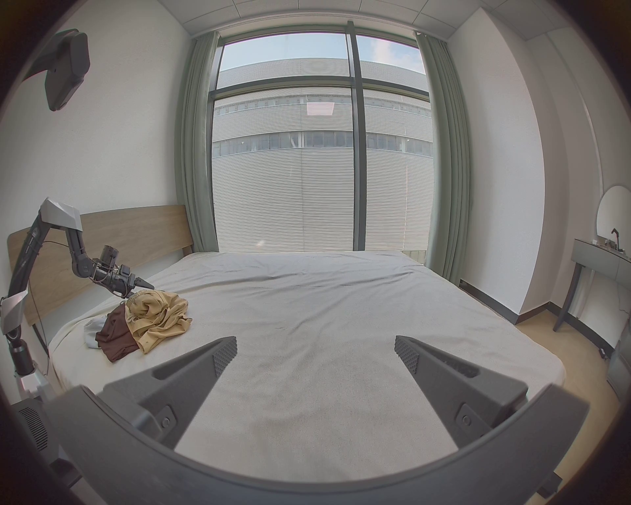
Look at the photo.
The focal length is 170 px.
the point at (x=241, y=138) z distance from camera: 1.348 m
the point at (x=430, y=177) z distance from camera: 1.354 m
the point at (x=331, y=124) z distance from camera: 1.340 m
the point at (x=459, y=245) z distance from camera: 1.336 m
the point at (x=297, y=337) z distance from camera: 0.496 m
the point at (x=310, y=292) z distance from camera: 0.777 m
